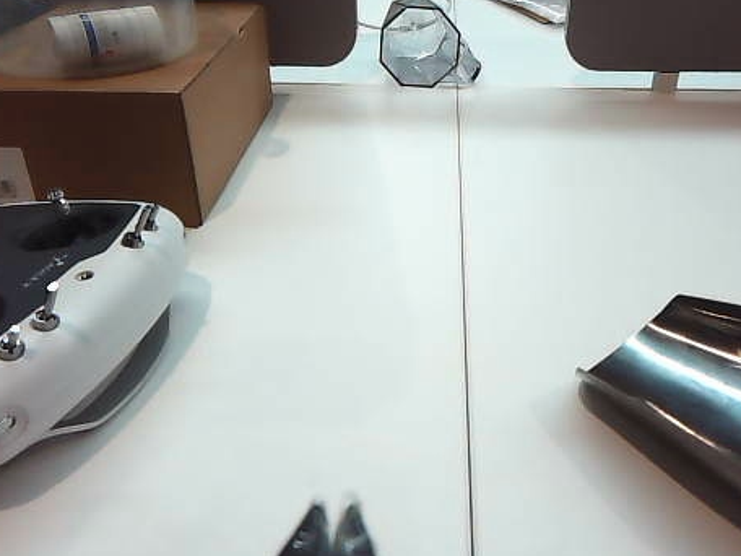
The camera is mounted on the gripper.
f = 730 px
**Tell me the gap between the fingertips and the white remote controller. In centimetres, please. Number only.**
16.5

